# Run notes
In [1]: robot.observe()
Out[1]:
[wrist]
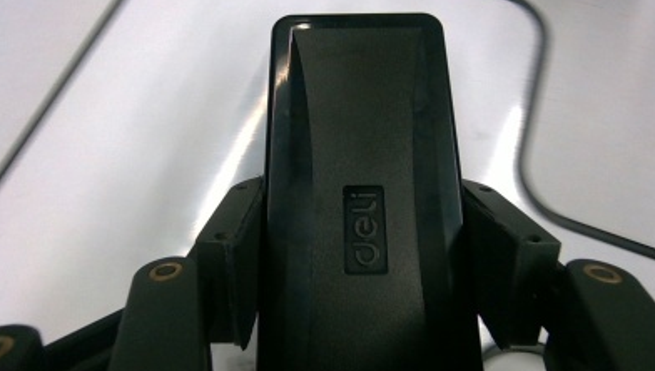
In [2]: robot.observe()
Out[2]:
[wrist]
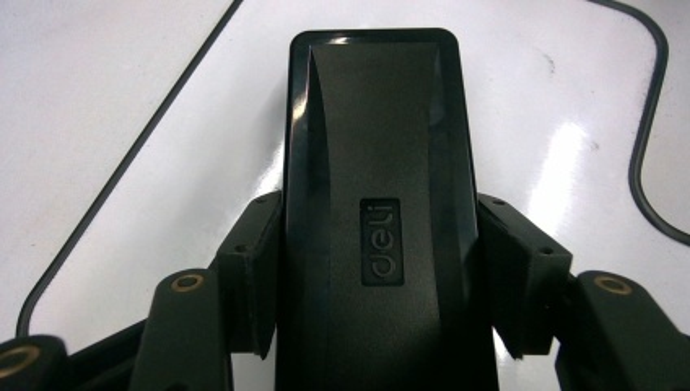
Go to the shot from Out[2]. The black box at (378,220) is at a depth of 3.2 in.
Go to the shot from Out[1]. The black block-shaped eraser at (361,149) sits 3.3 in from the camera.
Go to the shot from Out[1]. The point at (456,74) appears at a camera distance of 5.2 in.
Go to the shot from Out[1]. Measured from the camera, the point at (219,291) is 2.6 in away.
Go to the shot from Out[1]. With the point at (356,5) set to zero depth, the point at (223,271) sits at -3.0 in.
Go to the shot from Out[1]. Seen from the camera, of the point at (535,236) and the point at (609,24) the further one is the point at (609,24).
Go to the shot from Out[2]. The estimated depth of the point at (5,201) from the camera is 5.1 in.
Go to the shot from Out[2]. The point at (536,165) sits 4.8 in from the camera.
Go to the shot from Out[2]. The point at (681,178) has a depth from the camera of 4.7 in.
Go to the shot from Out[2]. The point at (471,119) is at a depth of 5.0 in.
